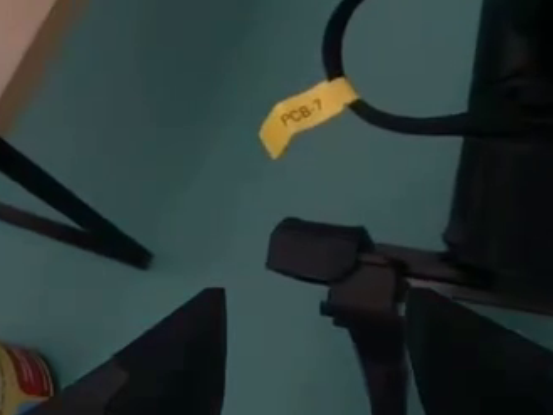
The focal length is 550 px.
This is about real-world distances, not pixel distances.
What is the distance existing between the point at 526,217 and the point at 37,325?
0.286 metres

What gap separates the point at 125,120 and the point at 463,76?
0.219 meters

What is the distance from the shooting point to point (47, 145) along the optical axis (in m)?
0.375

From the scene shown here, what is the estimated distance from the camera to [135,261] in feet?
1.032

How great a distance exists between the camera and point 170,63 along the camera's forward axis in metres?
0.379

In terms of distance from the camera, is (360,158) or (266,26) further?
(266,26)

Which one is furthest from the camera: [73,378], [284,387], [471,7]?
[471,7]

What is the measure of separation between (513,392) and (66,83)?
38.9 cm

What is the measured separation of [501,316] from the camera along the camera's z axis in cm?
27.2

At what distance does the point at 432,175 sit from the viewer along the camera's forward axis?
30.8 centimetres

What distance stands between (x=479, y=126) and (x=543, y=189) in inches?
1.65

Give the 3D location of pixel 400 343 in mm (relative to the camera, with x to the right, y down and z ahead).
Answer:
(42, 47, 186)

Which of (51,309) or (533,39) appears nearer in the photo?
(533,39)

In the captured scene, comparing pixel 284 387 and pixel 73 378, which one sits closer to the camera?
pixel 284 387

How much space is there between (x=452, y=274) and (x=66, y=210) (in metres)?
0.168

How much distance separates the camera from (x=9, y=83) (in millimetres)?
204

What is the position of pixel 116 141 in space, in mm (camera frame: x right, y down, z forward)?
(-107, -44, 363)

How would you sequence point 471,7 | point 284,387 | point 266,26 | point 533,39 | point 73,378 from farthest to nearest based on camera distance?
point 266,26 > point 471,7 > point 73,378 > point 284,387 > point 533,39

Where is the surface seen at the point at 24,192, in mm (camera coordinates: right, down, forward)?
(-170, -10, 364)

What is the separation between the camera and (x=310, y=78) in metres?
0.350

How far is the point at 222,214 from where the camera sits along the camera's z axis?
0.327m

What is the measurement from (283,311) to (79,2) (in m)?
0.180

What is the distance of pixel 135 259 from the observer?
31.3 centimetres
